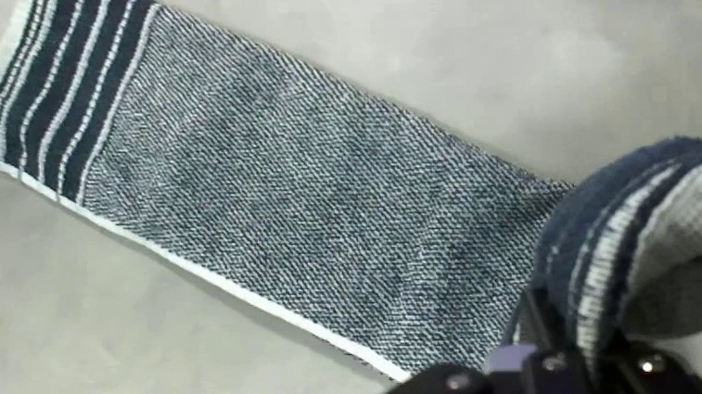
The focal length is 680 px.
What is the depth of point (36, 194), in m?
0.488
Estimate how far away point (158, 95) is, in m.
0.456
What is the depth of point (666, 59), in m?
0.386
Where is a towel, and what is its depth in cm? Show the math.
Location: (334, 201)
Endpoints: (328, 342), (394, 103)
Span in pixels = √((394 − 328)² + (342 − 103)²) = 248 px
True span ≈ 15.2 cm
Distance = focal length × true span / span in pixels = 680 × 15.2 / 248 = 41.7 cm
